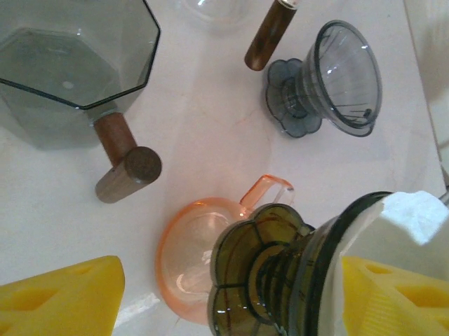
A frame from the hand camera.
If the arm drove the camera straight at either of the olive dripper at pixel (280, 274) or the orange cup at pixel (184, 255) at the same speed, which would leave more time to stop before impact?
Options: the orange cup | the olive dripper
the orange cup
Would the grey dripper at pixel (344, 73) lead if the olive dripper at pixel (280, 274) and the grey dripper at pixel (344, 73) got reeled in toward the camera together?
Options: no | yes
no
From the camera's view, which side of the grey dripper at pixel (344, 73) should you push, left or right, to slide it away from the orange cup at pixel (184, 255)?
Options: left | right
left
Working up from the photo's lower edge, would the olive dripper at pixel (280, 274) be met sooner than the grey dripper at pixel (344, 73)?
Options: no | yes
yes
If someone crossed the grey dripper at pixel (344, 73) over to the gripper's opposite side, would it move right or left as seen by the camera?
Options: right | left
left
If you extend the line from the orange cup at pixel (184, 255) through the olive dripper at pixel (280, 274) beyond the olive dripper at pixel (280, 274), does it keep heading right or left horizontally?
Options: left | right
right
